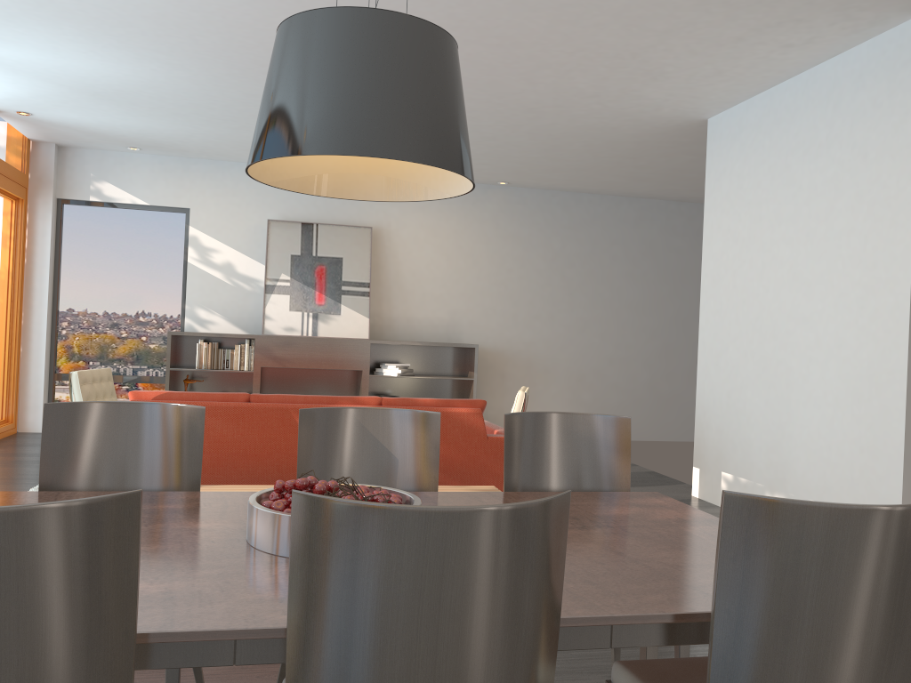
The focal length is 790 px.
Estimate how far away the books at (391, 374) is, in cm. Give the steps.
Edge pixels: (372, 374), (414, 374)
Real size ≈ 48.2 cm
Size in pixels = 414 - 372 = 42 px
Depth = focal length · real size / size in pixels = 790 · 48.2 / 42 = 906.6 cm
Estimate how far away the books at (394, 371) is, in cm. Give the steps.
Edge pixels: (374, 372), (413, 371)
Real size ≈ 45.0 cm
Size in pixels = √((413 - 374)² + (372 - 371)²) = 39 px
Depth = focal length · real size / size in pixels = 790 · 45.0 / 39 = 911.5 cm
